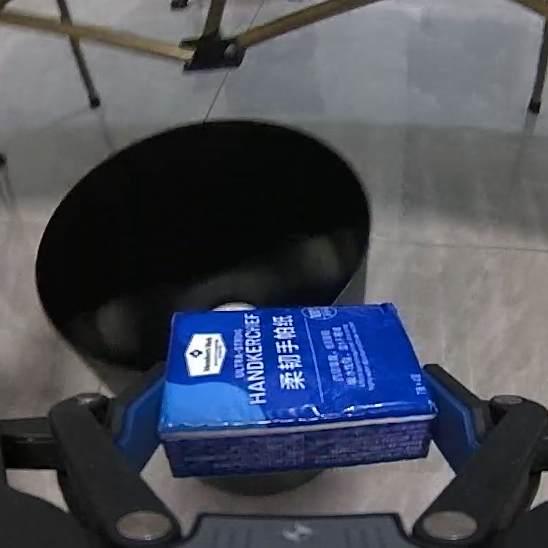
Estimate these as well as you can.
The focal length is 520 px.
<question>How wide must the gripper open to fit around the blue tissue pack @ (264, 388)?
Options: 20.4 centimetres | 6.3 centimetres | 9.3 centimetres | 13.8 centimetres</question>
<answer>6.3 centimetres</answer>
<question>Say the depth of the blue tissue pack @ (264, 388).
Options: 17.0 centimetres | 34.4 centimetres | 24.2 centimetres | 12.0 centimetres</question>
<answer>12.0 centimetres</answer>
